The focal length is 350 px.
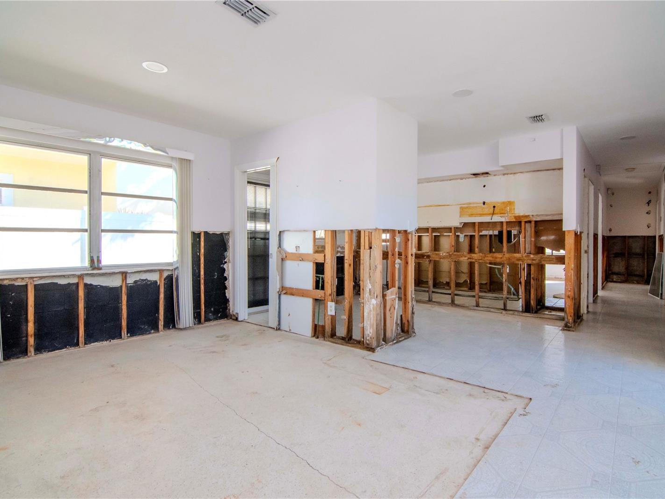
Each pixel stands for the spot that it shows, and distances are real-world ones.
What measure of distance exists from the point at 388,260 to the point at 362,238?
638 millimetres

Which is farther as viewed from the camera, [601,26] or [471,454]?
[601,26]

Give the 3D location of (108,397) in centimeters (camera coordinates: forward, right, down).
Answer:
(280, -178, 118)

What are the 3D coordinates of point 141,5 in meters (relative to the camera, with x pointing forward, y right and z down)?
(2.42, -1.31, -1.68)

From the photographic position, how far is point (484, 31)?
2.67 metres

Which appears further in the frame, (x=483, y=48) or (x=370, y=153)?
(x=370, y=153)

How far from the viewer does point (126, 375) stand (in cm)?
326

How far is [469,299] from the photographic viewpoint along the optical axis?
742 cm

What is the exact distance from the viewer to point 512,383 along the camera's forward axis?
9.82 ft

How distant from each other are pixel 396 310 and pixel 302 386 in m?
1.74

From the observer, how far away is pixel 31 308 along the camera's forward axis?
3.82 m

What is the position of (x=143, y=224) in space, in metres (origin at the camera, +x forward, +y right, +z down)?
(4.80, -2.57, -0.34)

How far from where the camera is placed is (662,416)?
241cm

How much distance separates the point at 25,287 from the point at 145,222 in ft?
4.84

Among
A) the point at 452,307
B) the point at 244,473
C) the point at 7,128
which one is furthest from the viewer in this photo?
the point at 452,307

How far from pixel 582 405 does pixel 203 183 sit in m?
5.19

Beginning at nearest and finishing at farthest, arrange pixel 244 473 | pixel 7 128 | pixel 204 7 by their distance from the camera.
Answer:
pixel 244 473 < pixel 204 7 < pixel 7 128

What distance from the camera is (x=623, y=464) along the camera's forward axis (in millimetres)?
1896

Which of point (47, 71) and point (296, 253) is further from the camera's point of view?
point (296, 253)

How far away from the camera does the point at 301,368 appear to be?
3.43 meters

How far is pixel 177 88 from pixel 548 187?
567 cm

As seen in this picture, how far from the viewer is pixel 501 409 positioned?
8.32ft

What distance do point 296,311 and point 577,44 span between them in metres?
4.04
